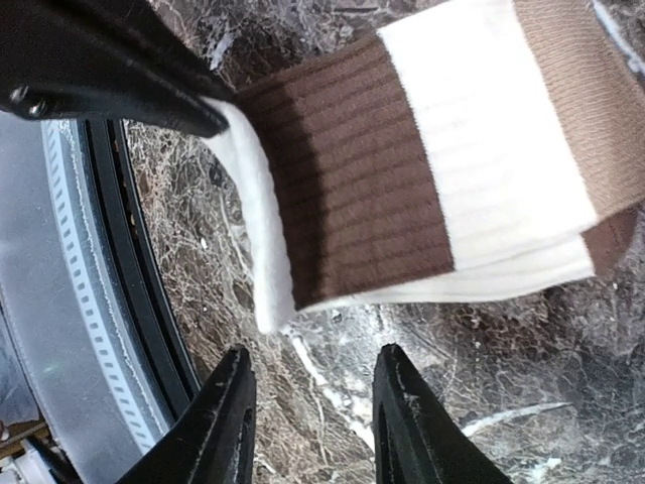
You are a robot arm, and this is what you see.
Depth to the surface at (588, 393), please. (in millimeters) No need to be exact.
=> 90 mm
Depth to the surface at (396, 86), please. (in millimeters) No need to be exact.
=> 99 mm
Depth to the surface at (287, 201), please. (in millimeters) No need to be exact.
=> 116 mm
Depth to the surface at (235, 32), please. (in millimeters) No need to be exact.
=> 132 mm
